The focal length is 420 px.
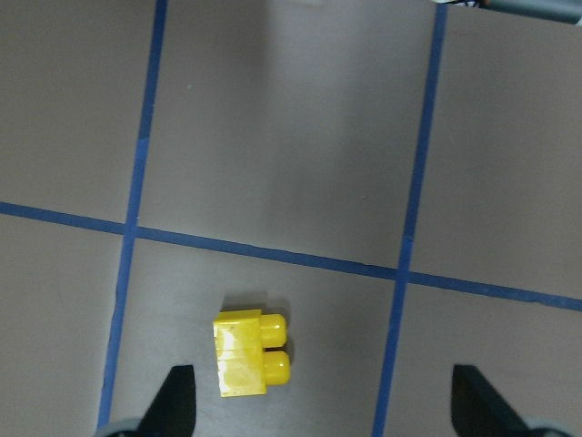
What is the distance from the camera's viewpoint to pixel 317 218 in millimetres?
369

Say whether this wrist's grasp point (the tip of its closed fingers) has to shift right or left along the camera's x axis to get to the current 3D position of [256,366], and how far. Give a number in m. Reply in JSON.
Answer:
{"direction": "left", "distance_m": 0.042}

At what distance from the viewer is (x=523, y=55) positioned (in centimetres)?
36.7

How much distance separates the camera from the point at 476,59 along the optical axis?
14.47 inches

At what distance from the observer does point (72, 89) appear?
36.8cm

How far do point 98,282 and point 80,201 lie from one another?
7.3 cm

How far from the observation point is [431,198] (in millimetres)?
369

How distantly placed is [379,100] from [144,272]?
25.5 cm

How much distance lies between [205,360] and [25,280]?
0.568 ft

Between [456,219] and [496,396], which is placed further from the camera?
[456,219]

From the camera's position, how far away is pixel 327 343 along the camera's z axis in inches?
14.62

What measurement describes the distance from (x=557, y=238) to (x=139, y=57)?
39.9 centimetres

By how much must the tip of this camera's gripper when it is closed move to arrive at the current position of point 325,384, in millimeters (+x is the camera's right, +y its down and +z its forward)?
(16, 87, 212)

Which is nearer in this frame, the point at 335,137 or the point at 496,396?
the point at 496,396

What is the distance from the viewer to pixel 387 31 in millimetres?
367

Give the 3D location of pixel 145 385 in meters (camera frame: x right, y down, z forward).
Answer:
(-0.130, 0.146, 0.372)

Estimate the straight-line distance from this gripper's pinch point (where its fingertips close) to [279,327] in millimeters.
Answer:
189

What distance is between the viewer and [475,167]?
1.210 feet

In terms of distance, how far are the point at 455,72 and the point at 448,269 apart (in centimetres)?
17.2

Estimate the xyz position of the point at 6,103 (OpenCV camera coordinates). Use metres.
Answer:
(-0.251, -0.103, 0.368)

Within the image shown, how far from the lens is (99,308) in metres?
0.371

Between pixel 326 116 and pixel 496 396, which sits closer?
pixel 496 396

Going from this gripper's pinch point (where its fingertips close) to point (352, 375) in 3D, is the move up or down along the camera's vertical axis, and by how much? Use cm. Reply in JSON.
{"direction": "down", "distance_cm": 7.9}

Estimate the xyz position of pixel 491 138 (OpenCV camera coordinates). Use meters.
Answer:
(0.173, -0.071, 0.368)

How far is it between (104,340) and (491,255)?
34.9 cm
